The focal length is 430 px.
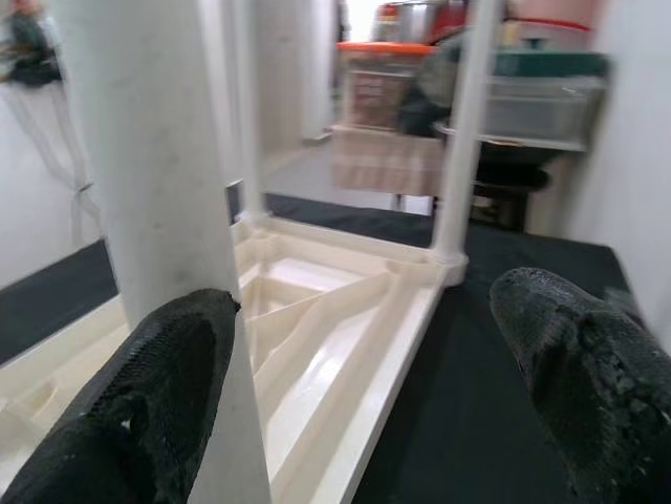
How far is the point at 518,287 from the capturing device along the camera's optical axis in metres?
0.091

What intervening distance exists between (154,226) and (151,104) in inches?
1.04

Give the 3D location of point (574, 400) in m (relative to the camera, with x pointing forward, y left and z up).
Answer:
(0.073, -0.041, -0.027)

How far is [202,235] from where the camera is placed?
0.102 m

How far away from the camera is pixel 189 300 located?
8.8 cm

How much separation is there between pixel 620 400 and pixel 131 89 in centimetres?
10.5

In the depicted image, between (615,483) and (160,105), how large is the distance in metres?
0.108

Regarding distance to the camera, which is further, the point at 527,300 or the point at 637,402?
the point at 527,300

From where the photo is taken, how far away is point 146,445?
0.207 feet

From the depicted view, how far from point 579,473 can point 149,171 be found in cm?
10.1

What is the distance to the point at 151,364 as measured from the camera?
0.069 meters

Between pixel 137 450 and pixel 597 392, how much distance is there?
72 mm

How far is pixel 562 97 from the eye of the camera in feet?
3.002

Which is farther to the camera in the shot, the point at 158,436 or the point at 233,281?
the point at 233,281

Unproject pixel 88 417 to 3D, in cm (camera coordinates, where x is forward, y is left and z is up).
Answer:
(6.0, 3.6, -2.5)

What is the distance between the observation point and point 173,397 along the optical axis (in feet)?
0.230

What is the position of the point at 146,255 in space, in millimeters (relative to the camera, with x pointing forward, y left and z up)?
(98, 45, -3)

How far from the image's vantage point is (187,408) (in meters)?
0.074

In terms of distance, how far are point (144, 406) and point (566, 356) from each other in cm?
7.0

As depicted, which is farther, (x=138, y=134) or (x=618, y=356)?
(x=138, y=134)

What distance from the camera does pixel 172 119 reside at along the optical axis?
9.3cm
